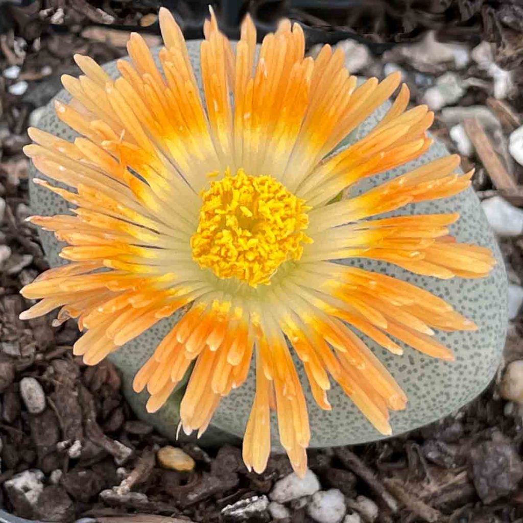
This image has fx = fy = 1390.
Operator: What's the camera's distance to the light gray pebble at (295, 486)? Reply in plain English.
Robot: The camera is 14.4 cm from the light gray pebble at (295, 486).
Operator: Is the gap between the camera and the white pebble at (494, 70) smaller than 35 cm? (Y/N)
Robot: Y.
Operator: Give the depth of the tan stone at (174, 459) relative to the camera. Reply in plain English.
Robot: 14.6 cm or so.
Operator: Estimate depth: the succulent plant at (263, 244). Reply in plain English.
Robot: I'd estimate 12.0 cm.
Operator: Is the spot at (108, 327) in excess of 20 cm from the lens? (Y/N)
Robot: N.
Operator: Estimate the distance from the camera to the spot at (140, 429). Reply in plain English.
Robot: The depth is 14.8 cm.
